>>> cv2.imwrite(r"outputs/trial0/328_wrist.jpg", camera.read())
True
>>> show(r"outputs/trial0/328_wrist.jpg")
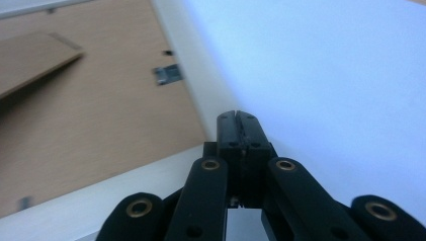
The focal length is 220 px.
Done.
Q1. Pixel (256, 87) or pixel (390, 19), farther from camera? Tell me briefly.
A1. Probably pixel (390, 19).

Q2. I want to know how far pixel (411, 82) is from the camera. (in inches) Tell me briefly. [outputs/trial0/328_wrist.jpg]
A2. 6.9 inches, roughly.

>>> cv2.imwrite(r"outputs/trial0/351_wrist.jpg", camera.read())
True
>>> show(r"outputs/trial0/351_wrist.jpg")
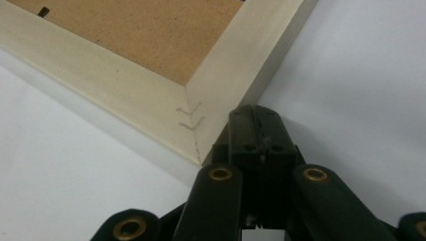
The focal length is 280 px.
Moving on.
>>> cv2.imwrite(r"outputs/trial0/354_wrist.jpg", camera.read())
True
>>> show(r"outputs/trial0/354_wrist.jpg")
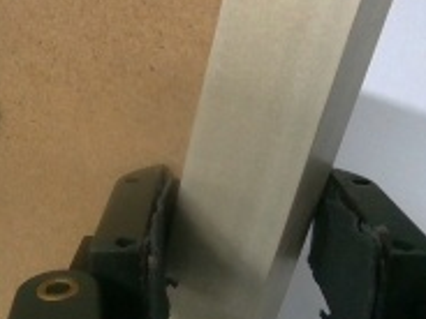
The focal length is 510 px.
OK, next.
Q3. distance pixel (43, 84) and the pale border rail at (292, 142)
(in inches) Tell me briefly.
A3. Close to 3.4 inches.

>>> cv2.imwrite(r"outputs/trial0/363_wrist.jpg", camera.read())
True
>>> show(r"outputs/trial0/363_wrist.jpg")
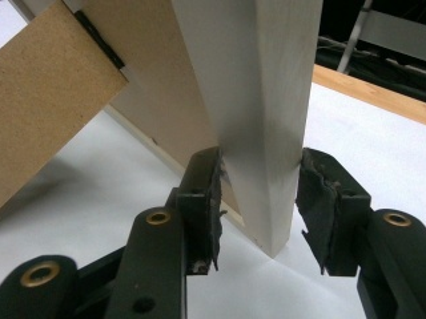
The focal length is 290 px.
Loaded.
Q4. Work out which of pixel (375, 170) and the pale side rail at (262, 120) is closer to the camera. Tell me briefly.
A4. That's the pale side rail at (262, 120).

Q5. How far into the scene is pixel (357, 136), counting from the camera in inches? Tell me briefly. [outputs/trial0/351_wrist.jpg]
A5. 4.3 inches, roughly.

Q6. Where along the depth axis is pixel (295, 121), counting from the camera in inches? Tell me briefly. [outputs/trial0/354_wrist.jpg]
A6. It's 3.2 inches away.

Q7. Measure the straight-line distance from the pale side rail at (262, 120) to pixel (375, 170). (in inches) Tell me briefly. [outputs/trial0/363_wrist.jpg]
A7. Somewhere around 9.4 inches.

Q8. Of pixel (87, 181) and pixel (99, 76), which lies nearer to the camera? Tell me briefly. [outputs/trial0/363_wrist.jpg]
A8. Pixel (99, 76) is closest.

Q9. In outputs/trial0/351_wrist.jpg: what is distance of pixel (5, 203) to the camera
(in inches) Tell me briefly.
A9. 5.2 inches or so.

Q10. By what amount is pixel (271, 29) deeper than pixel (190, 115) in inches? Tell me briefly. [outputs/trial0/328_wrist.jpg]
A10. Close to 2.1 inches.

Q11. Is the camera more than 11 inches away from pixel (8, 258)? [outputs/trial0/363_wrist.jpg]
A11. no

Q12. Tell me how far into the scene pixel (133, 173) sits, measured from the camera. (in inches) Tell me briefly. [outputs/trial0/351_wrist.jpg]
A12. Close to 4.7 inches.

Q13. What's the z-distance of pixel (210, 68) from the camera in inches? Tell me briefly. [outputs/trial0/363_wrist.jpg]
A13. It's about 2.7 inches away.

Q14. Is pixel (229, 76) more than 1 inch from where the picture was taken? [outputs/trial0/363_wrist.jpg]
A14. yes

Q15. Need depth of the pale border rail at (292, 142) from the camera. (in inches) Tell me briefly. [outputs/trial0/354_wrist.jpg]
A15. 3.3 inches.

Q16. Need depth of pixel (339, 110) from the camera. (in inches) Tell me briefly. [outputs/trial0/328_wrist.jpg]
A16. Looks like 6.3 inches.

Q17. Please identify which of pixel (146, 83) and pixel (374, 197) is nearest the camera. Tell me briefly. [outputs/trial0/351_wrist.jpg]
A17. Pixel (374, 197) is closest.

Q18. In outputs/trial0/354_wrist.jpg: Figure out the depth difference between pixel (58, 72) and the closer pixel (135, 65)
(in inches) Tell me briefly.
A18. Looks like 0.9 inches.

